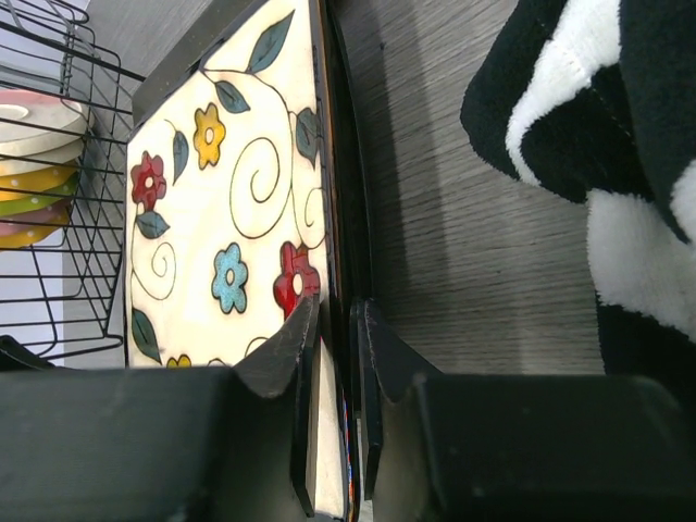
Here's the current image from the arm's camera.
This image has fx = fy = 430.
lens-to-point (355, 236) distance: 16 cm
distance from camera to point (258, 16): 19 cm
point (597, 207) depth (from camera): 11 cm
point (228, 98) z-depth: 21 cm
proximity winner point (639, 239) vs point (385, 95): Point (639, 239)
